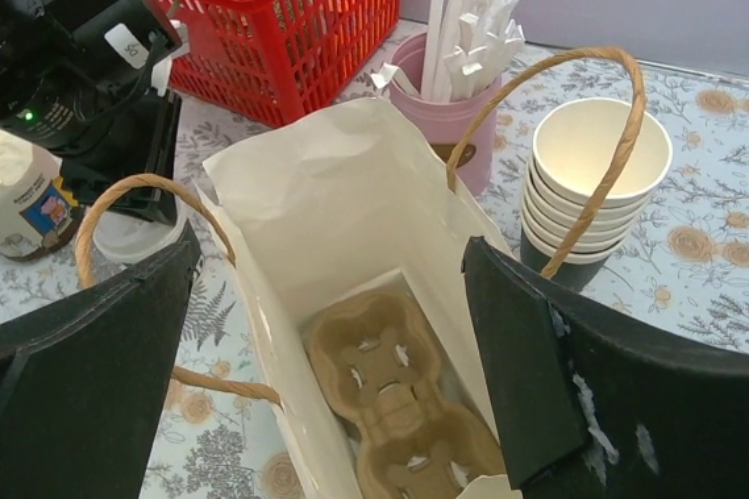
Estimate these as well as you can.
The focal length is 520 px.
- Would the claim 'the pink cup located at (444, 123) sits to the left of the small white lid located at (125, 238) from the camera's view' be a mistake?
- yes
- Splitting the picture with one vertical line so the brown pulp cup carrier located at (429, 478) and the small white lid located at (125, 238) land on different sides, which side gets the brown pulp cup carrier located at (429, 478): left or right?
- right
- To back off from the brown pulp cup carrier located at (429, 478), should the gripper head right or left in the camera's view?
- left
